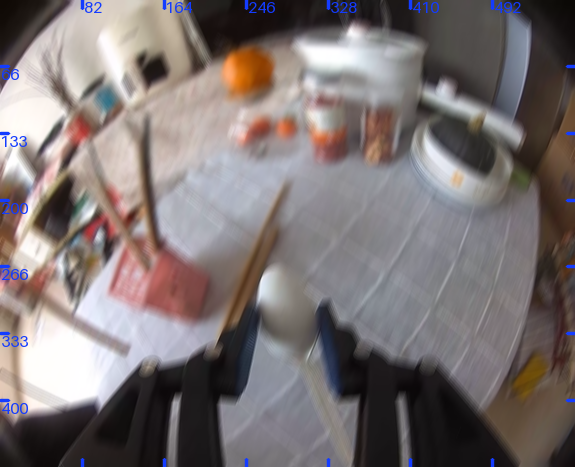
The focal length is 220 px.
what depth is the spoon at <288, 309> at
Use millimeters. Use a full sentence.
From where the picture was taken, the spoon at <288, 309> is about 111mm away.

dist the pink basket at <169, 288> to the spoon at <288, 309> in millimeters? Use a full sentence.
As the crow flies, the pink basket at <169, 288> to the spoon at <288, 309> is 155mm.

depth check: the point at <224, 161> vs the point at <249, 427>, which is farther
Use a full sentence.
Of the point at <224, 161> and the point at <249, 427>, the one farther from the camera is the point at <224, 161>.

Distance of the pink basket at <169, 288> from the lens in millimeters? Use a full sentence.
The pink basket at <169, 288> has a depth from the camera of 204mm.

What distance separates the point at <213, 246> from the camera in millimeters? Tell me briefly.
Measured from the camera, the point at <213, 246> is 300mm away.

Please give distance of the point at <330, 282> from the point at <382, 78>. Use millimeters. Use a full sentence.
The direct distance between the point at <330, 282> and the point at <382, 78> works out to 294mm.

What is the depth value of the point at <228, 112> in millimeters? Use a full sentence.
Seen from the camera, the point at <228, 112> lies at a depth of 490mm.

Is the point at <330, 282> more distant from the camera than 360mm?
Nope.

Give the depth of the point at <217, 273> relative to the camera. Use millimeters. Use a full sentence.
Judging by eye, the point at <217, 273> is 279mm from the camera.

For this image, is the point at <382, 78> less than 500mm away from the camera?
Yep.

